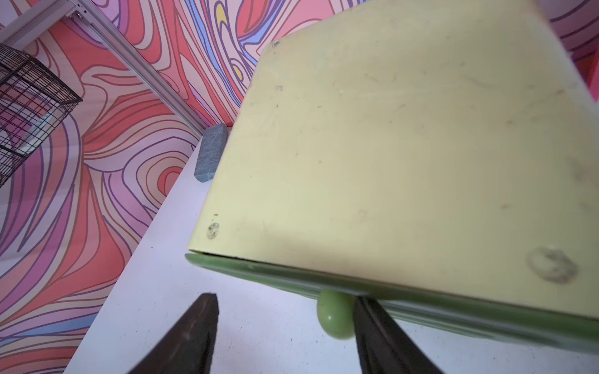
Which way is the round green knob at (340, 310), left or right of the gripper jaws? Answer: right
